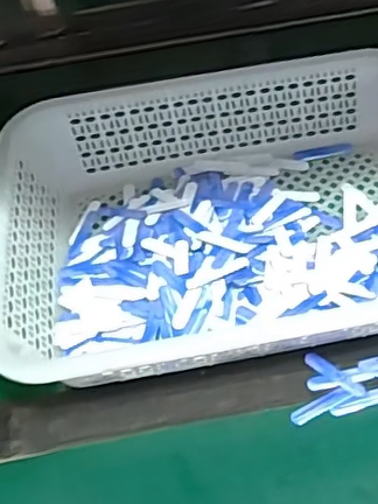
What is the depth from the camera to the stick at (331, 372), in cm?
47.4
